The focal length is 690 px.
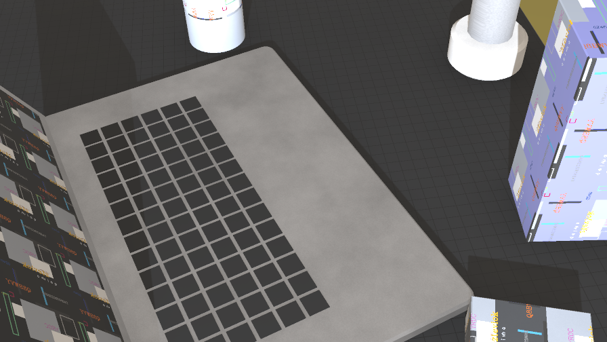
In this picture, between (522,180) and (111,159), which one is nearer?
(522,180)

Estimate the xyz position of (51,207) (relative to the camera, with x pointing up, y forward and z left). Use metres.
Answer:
(-0.027, 0.514, 0.188)

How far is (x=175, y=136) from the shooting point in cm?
61.6

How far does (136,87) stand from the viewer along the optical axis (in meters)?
0.664

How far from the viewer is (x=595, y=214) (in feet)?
1.695

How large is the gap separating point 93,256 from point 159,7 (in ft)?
1.191

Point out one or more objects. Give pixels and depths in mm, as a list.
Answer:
- laptop [207,220]: 546 mm

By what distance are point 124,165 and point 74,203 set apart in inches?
2.23

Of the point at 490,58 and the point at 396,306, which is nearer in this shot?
the point at 396,306

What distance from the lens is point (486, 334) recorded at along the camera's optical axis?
451 mm

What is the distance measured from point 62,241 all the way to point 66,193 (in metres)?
0.075

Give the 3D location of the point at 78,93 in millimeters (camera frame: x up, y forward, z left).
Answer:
(76, 679, 222)

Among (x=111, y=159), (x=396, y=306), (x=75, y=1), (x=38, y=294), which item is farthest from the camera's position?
(x=75, y=1)

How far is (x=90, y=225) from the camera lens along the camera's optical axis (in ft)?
1.791

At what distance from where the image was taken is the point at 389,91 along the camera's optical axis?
671 mm

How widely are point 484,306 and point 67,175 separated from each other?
355 mm

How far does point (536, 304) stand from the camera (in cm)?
50.1

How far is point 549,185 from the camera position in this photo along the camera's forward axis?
0.493 meters
